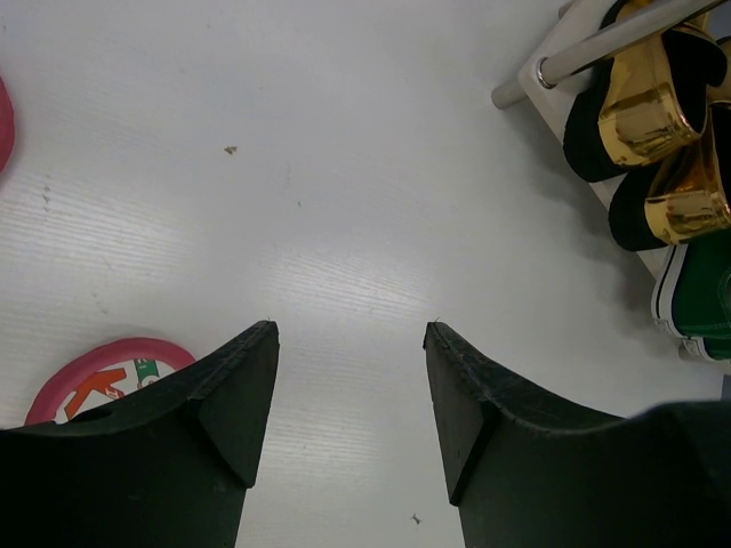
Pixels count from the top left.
### What distance separates the surface at (708,307) from the camera? A rough figure will do. Write numbers in words.
forty-six centimetres

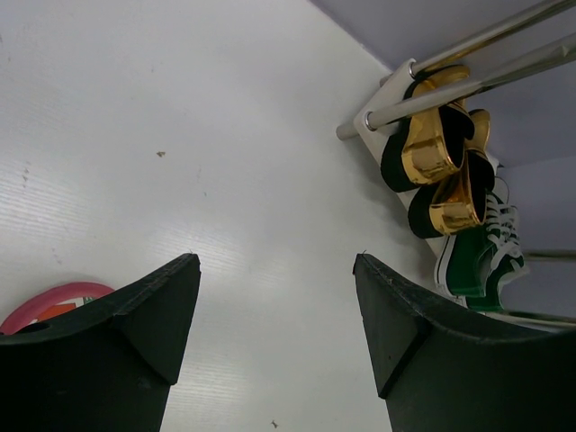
### What distance separates the surface at (25,307) from the camera? A rough figure will do. Write numbers in words.
thirty-two centimetres

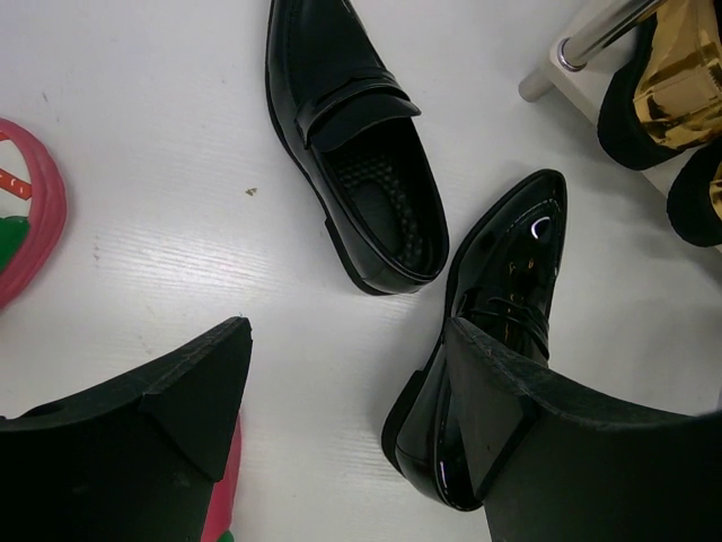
### What distance separates the surface at (501,471) from the camera? A rough figure will do. Write numbers in words.
nine centimetres

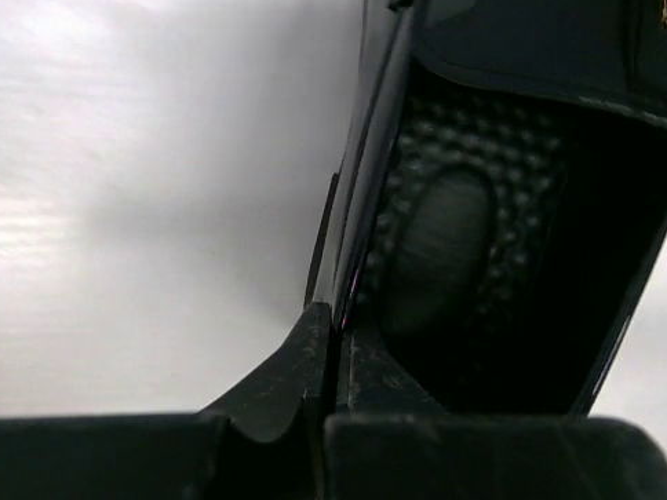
### What distance separates the surface at (496,203) from the camera? A rough figure will do. Write numbers in words.
nineteen centimetres

